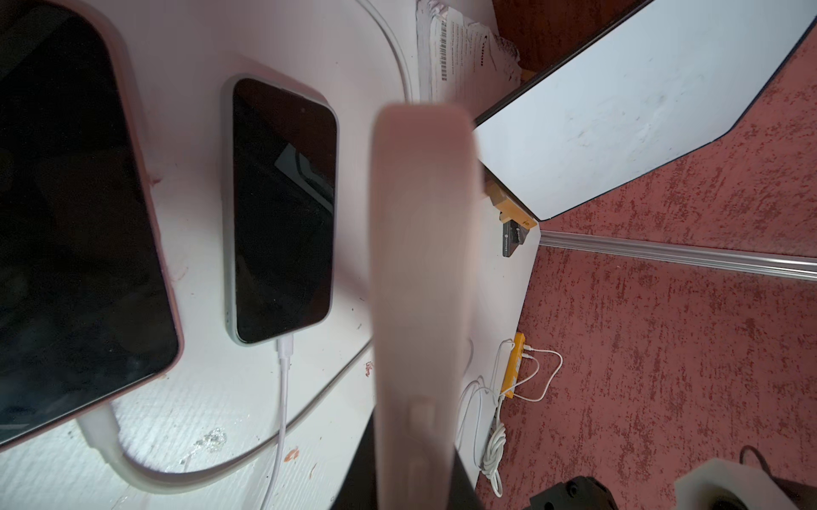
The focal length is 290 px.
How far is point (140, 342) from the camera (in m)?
0.134
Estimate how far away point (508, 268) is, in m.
0.638
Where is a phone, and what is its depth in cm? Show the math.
Position in the image: (279, 197)
Endpoints: (225, 209), (334, 214)
Span in the image = √((334 − 225)² + (214 − 209)²) = 109 px
Real span ≈ 7.1 cm
Depth = focal length × real span / span in the image = 290 × 7.1 / 109 = 18.9 cm
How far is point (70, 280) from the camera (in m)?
0.113
